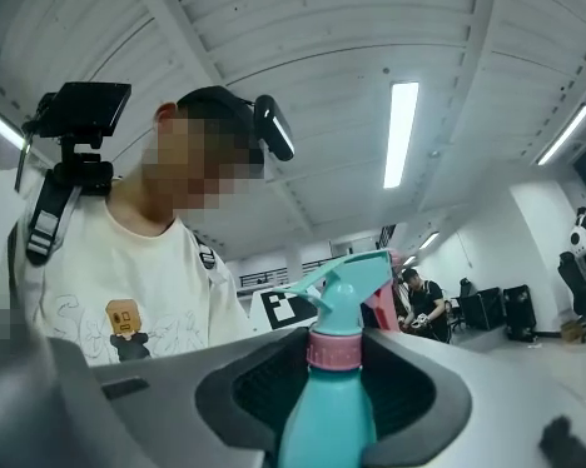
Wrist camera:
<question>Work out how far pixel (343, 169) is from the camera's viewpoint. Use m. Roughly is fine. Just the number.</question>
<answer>2.29</answer>
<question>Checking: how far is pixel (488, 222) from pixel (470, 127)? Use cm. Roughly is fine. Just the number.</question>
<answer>204</answer>
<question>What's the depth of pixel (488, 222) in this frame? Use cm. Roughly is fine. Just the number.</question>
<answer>234</answer>
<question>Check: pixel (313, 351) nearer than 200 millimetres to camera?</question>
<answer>Yep.</answer>
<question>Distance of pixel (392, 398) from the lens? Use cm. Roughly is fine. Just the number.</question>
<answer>6</answer>
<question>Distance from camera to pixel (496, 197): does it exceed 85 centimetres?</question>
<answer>Yep.</answer>
